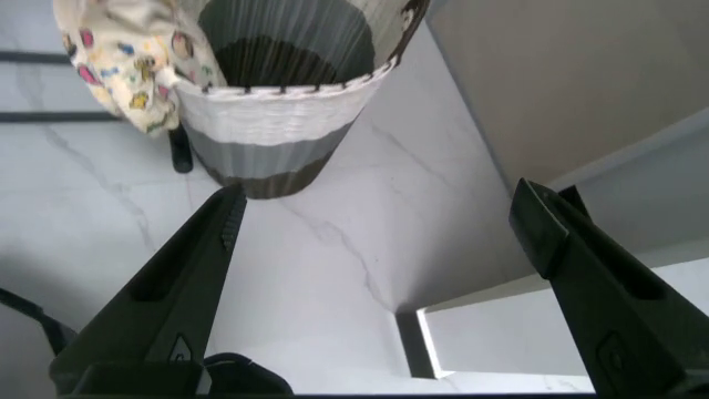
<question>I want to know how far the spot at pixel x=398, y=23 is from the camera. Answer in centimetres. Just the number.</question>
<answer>58.9</answer>
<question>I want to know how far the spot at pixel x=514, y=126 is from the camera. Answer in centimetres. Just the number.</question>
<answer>113.8</answer>
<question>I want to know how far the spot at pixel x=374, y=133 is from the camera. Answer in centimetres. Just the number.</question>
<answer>103.5</answer>
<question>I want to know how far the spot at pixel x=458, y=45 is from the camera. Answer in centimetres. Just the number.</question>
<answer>126.2</answer>
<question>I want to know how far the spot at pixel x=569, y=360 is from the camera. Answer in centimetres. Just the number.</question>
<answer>51.6</answer>
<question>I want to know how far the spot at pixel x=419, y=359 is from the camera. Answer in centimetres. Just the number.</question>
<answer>81.0</answer>
